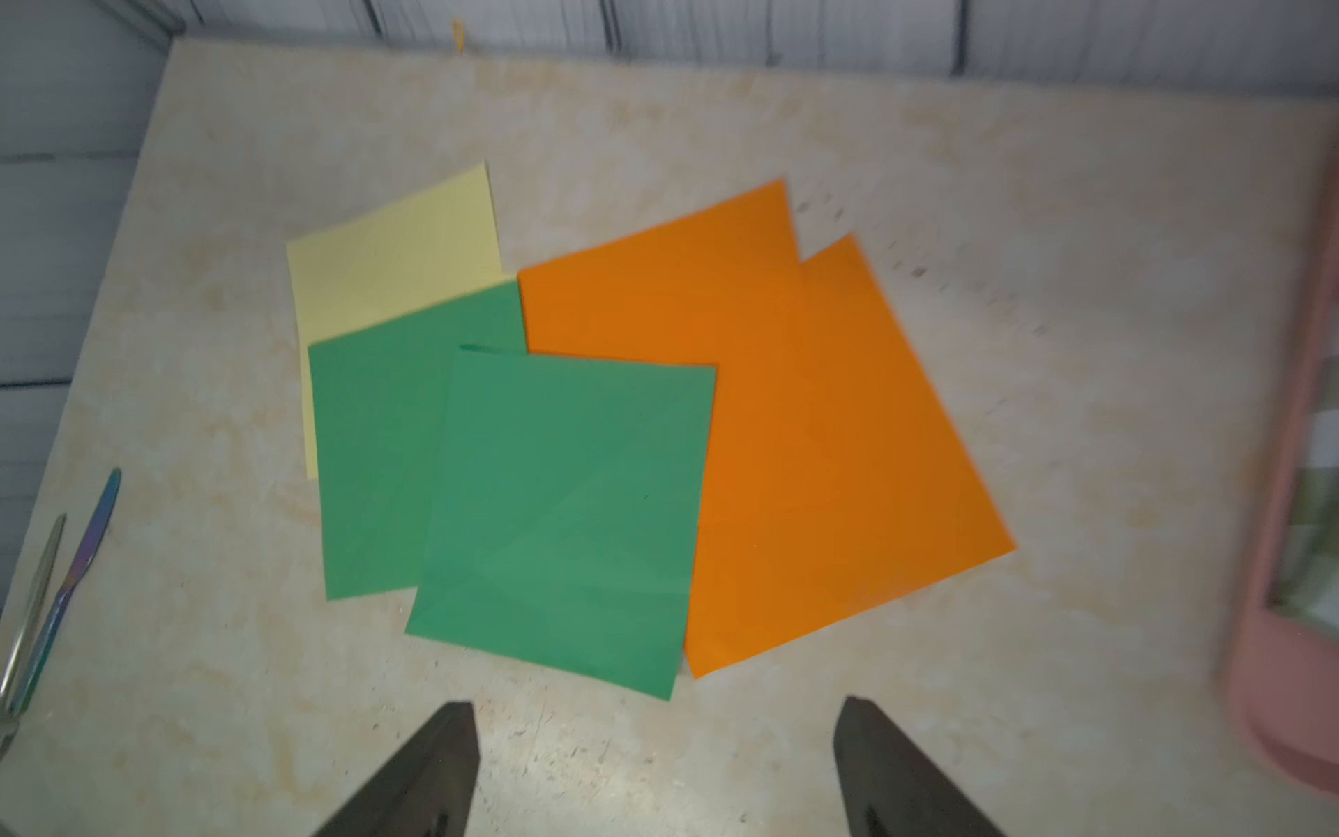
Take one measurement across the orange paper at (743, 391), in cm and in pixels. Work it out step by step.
Physical span: about 26.0 cm
Edge pixels: (660, 227), (855, 612)
Span in the image = sqrt((855 - 660)^2 + (612 - 227)^2) = 432 px
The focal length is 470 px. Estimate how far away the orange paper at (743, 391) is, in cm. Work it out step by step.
Distance = focal length * physical span / span in the image = 470 * 26.0 / 432 = 28.3 cm
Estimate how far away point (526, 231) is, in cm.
35.2
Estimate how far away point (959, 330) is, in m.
0.272
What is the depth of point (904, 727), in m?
0.257
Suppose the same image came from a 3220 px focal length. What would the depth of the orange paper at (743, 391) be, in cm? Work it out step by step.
Distance = focal length * physical span / span in the image = 3220 * 26.0 / 432 = 193.8 cm
